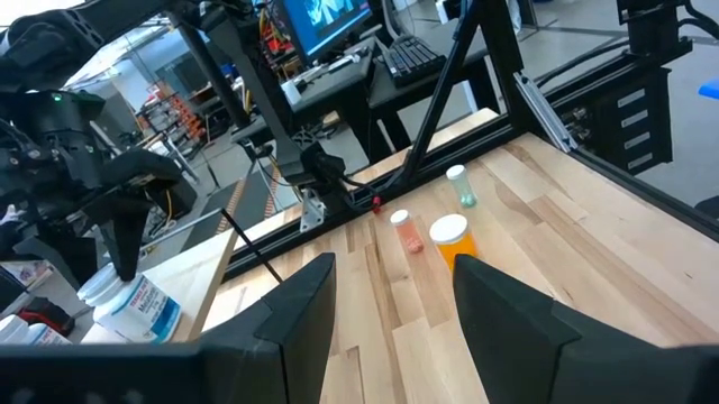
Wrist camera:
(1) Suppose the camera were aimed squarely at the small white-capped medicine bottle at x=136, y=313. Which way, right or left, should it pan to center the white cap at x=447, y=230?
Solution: Right.
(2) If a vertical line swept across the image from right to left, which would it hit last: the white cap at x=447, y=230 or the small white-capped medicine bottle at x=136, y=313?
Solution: The small white-capped medicine bottle.
